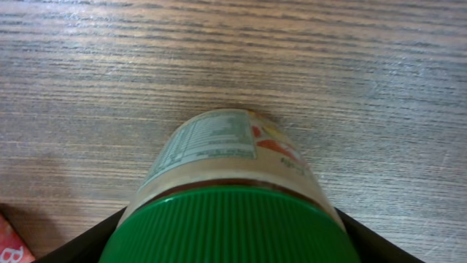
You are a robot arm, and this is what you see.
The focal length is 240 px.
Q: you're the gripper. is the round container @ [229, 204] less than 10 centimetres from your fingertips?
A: Yep.
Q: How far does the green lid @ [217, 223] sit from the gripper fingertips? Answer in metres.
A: 0.050
